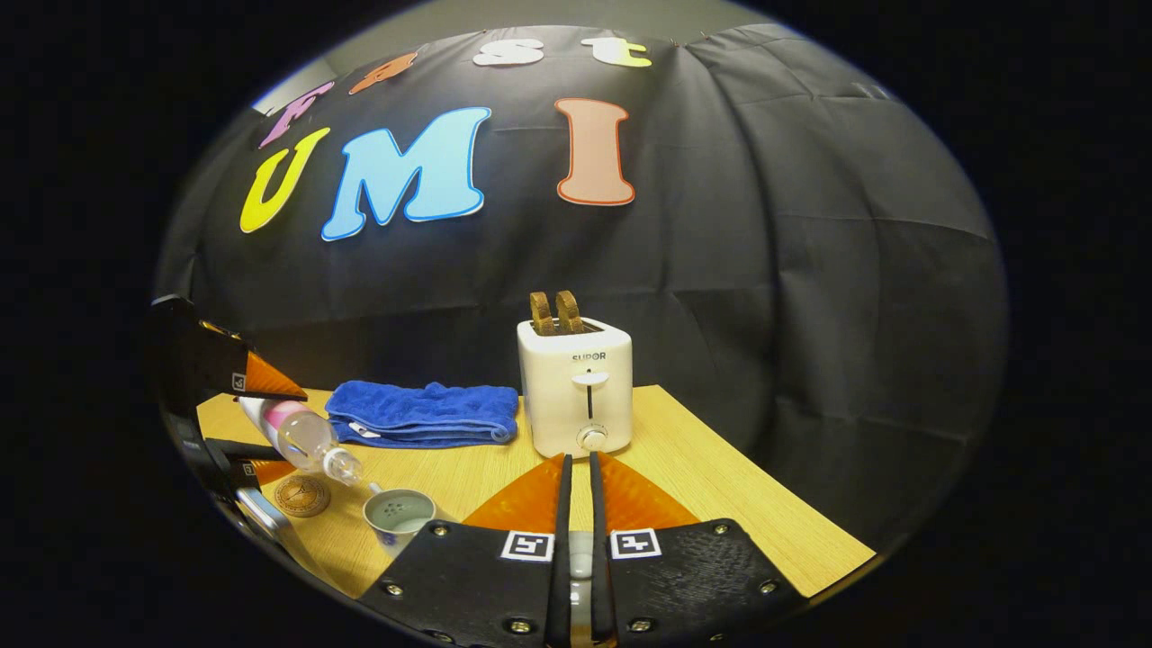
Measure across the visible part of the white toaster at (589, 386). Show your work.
Physical size: about 12.3 cm
Endpoints: (523, 391), (631, 383)
Apparent size = sqrt((631 - 523)^2 + (391 - 383)^2) = 108 px
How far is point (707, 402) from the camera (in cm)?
54.4
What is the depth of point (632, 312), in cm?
56.9
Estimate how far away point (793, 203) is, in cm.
36.5
